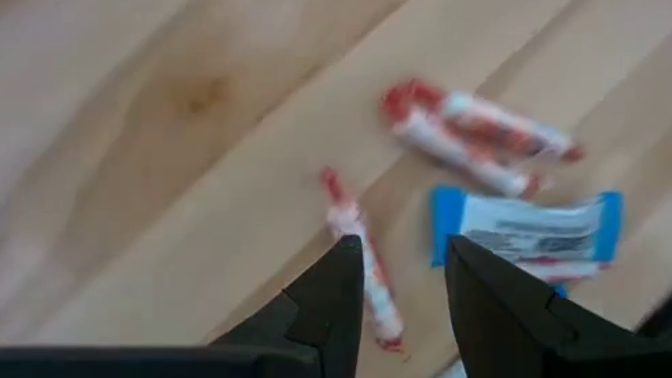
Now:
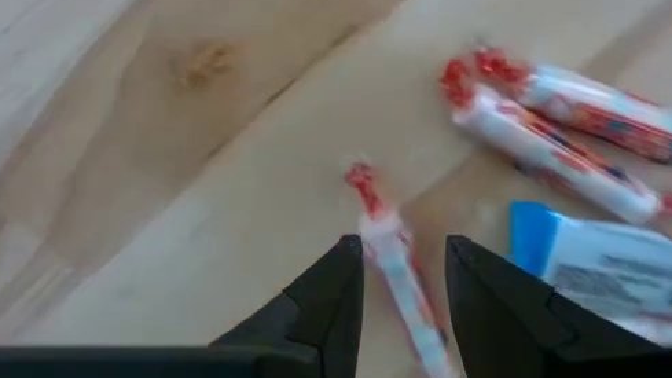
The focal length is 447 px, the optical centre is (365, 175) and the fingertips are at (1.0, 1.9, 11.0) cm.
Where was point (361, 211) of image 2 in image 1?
[329, 202]
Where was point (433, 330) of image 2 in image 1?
[384, 289]
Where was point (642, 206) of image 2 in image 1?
[517, 184]
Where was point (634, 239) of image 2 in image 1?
[514, 208]
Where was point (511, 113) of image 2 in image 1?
[434, 124]
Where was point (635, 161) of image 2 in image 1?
[514, 154]
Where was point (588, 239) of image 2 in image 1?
[487, 210]
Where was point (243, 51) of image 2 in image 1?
[235, 85]
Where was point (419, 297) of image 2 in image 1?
[374, 264]
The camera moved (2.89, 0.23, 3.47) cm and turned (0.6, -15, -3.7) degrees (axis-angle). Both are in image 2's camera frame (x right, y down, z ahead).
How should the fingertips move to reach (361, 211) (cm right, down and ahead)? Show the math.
Match in image 1: (329, 202)
Lens distortion: small
With the camera's turn undone = (329, 202) rotated by (-0.6, 15, 3.7) degrees = (445, 209)
Shift in x = 445 - 361 = 84 px
Pixels from centre = 445 - 365 = 80 px
Depth = (focal length × move right - pixels from centre × move ahead) / shift = (447 × 2.89 - 80 × 3.47) / 84 = (1291.83 - 277.6) / 84 = 1014.23 / 84 = 12.1 cm
Right of the camera = (x - centre x) × depth / focal length = (361 - 365) × 12.1 / 447 = -0.1 cm
Down from the camera = (y - centre y) × depth / focal length = (211 - 175) × 12.1 / 447 = 1.0 cm
From the fingertips = (right, down, depth) - fingertips = (-0.1, 1.0, 12.1) - (1.0, 1.9, 11.0) = (-1.1, -0.9, 1.1) cm
Between the fingers? maybe
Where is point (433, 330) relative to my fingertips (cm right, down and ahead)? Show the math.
Match in image 1: (384, 289)
Lens distortion: small
With the camera's turn undone = (384, 289) rotated by (-0.6, 15, 3.7) degrees = (497, 304)
Shift in x = 497 - 433 = 64 px
Pixels from centre = 497 - 365 = 132 px
Depth = (focal length × move right - pixels from centre × move ahead) / shift = (447 × 2.89 - 132 × 3.47) / 64 = (1291.83 - 458.04) / 64 = 833.79 / 64 = 13.0 cm
Right of the camera = (x - centre x) × depth / focal length = (433 - 365) × 13.0 / 447 = 2.0 cm
Down from the camera = (y - centre y) × depth / focal length = (330 - 175) × 13.0 / 447 = 4.5 cm
From the fingertips = (right, down, depth) - fingertips = (2.0, 4.5, 13.0) - (1.0, 1.9, 11.0) = (1.0, 2.6, 2.0) cm
Between the fingers? no
